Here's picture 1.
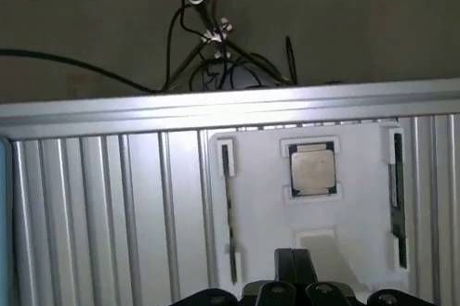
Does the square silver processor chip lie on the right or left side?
right
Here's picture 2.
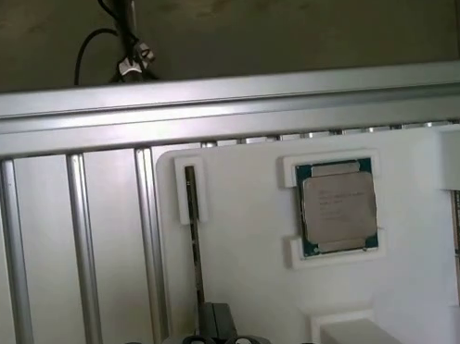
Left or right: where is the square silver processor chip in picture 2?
right
